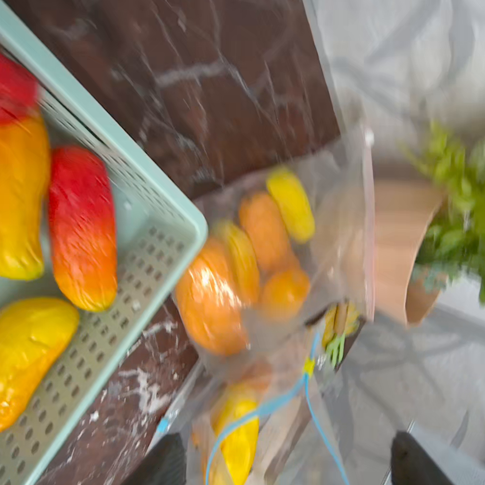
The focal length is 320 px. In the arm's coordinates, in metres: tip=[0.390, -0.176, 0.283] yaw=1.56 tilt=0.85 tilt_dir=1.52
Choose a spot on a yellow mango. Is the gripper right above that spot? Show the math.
Yellow mango: at (22, 341)
Where the gripper would land: (42, 235)
Error right in the picture ~ -0.034 m
Error up in the picture ~ -0.064 m
Picture right, in the arm's axes = (cos(yaw), sin(yaw)) = (cos(1.56), sin(1.56)) = (0.011, 1.000)
Picture up, in the arm's axes = (-sin(yaw), cos(yaw)) = (-1.000, 0.011)
Move = error right * picture right + error up * picture up = -0.034 * (0.011, 1.000) + (-0.064) * (-1.000, 0.011) = (0.064, -0.035) m
New position = tip + move = (0.390, -0.176) + (0.064, -0.035) = (0.454, -0.211) m
Length of the move = sqrt(0.064**2 + (-0.035)**2) = 0.073 m
Lined up (within 0.02 m)? 0.073 >= 0.02, so no
